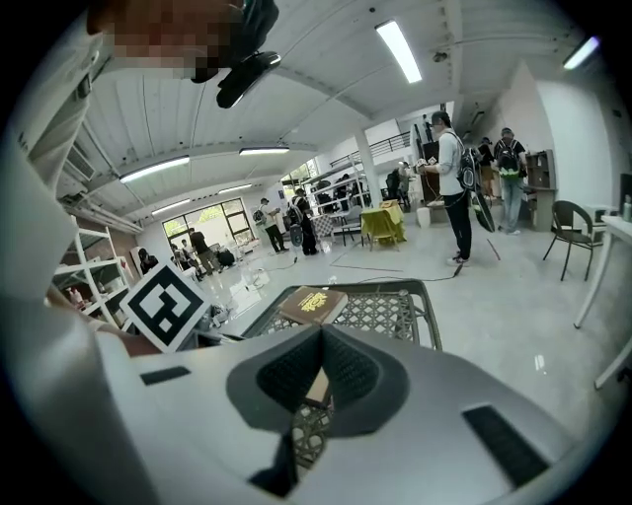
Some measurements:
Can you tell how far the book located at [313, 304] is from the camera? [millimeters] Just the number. 482
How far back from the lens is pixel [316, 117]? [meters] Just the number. 2.497
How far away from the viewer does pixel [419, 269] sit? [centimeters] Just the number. 158.0
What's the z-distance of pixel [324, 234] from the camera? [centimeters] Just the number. 348.5
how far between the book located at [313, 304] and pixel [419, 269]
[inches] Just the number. 63.8
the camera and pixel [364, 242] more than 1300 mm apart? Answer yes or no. yes
